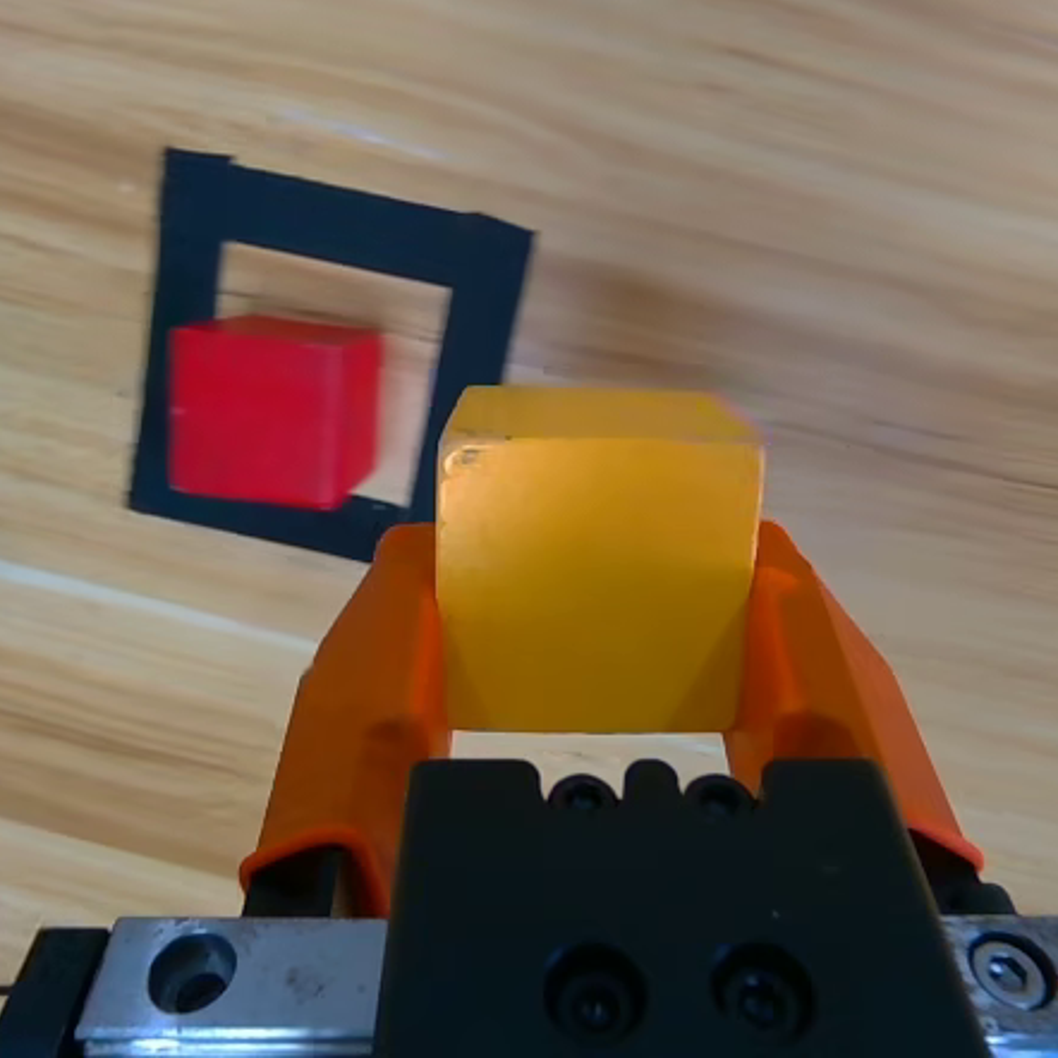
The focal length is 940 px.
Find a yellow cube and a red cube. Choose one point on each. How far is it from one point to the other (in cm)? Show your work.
Yellow cube: at (599, 508), depth ≈ 12.0 cm
Red cube: at (274, 398), depth ≈ 22.0 cm
Gap across the image ≈ 7.5 cm
Depth gap = 22.0 − 12.0 = 10.0 cm
Distance = √(gap across the image² + depth gap²) = √(7.5² + 10.0²) = 12.5 cm
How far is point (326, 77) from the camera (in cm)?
24.0
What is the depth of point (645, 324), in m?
0.248
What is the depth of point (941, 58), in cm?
22.5
